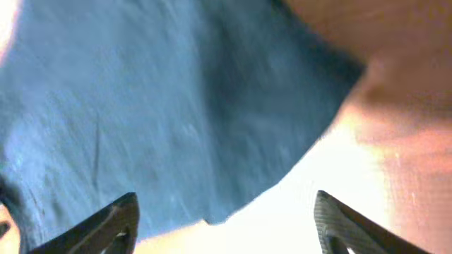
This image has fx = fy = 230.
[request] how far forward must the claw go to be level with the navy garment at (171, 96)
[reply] ~0.108 m
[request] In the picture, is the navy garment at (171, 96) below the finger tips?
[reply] no
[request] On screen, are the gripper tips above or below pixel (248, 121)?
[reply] below
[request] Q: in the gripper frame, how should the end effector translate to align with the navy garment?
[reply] 0.043 m to the left; 0.016 m up
